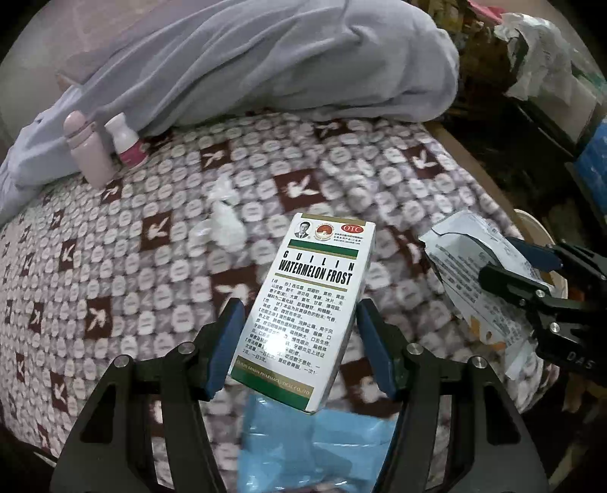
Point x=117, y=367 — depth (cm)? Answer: 5.6 centimetres
